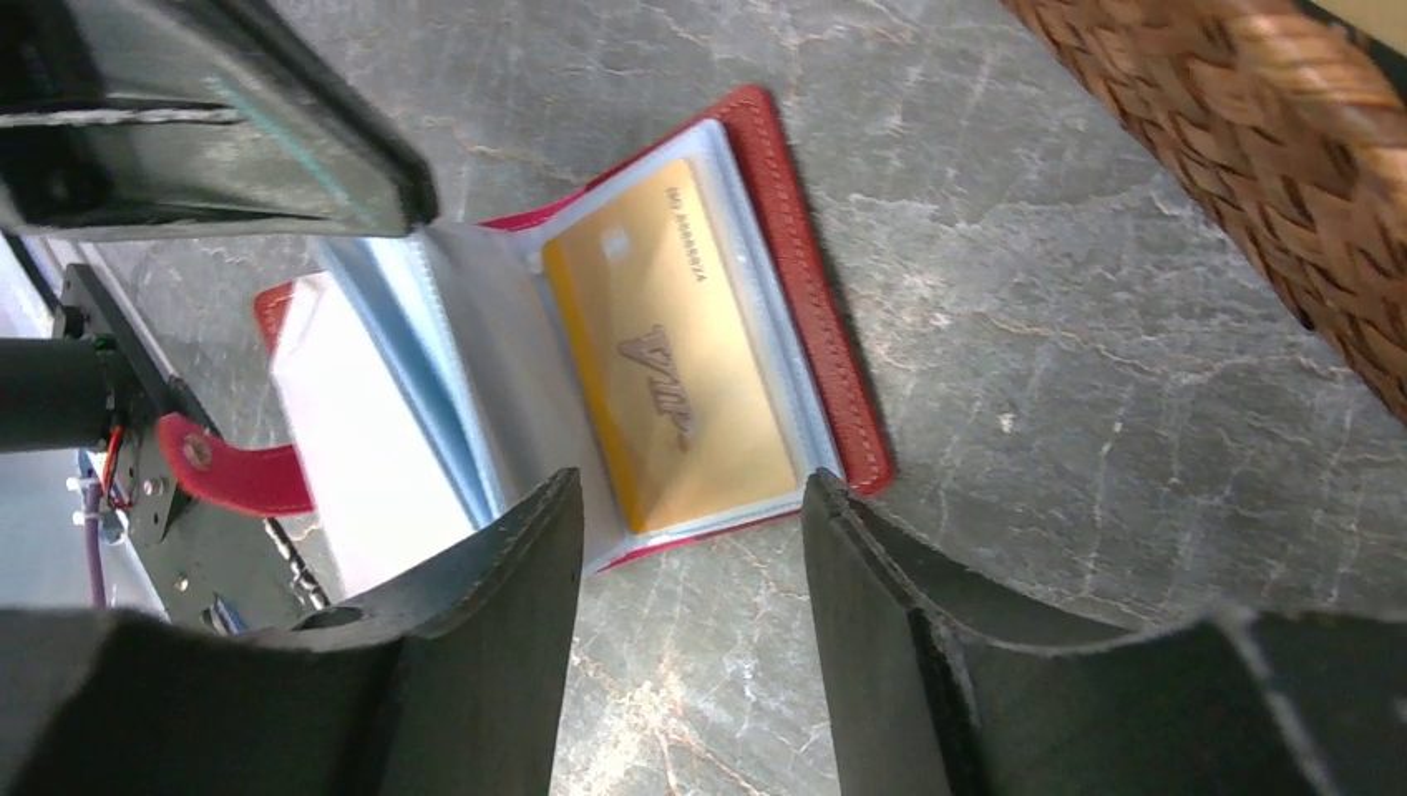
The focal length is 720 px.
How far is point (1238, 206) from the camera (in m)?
0.105
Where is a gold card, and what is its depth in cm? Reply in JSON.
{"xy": [691, 438], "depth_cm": 18.2}
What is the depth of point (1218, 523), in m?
0.129
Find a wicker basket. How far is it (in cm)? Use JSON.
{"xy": [1296, 173], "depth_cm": 7.7}
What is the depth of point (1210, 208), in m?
0.121
